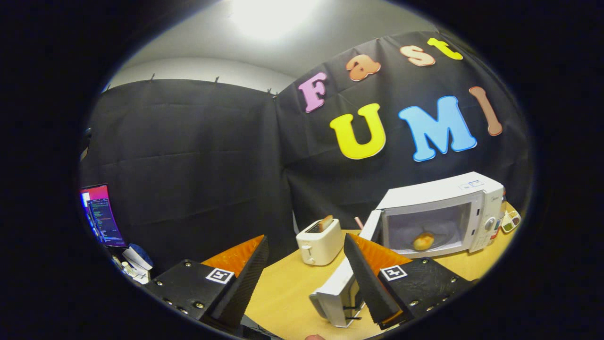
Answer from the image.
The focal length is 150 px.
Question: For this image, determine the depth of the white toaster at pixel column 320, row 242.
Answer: 0.468 m

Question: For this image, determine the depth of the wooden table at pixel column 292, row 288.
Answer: 0.371 m

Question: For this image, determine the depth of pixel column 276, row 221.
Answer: 0.934 m

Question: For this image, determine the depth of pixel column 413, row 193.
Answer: 0.412 m

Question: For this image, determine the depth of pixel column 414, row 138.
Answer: 0.566 m

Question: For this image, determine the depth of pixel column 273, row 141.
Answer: 1.062 m

